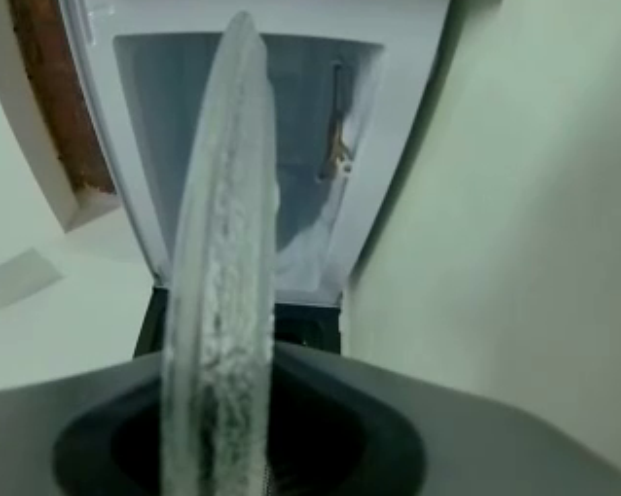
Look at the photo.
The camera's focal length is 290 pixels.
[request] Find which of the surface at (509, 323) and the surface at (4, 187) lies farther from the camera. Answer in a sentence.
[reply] It's the surface at (4, 187).
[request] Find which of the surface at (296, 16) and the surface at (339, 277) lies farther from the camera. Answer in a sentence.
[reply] It's the surface at (339, 277).
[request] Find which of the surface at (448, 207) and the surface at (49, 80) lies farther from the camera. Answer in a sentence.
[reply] It's the surface at (49, 80).
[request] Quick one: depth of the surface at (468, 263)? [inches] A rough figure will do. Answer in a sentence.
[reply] That's 7 in.
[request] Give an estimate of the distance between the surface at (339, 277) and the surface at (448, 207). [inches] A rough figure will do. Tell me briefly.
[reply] About 7 in apart.
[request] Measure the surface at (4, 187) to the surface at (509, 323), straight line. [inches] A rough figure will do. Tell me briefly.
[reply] Best guess: 36 in.
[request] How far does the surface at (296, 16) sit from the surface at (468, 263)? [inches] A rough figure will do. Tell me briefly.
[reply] Just about 7 in.
